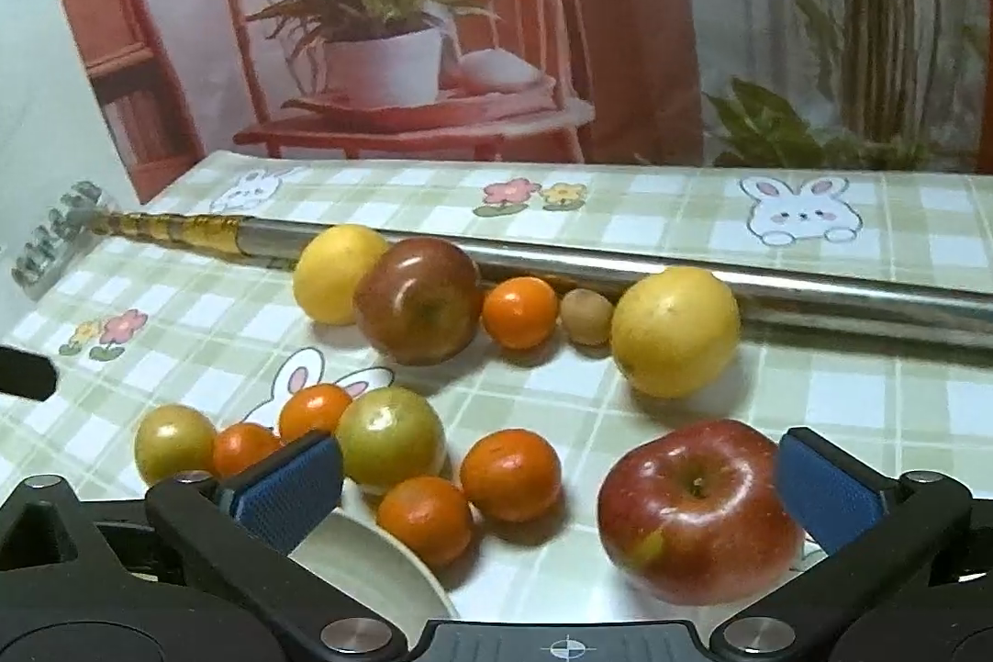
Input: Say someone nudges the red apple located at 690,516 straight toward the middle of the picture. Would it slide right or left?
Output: Left
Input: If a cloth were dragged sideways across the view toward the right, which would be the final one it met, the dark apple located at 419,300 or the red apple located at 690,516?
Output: The red apple
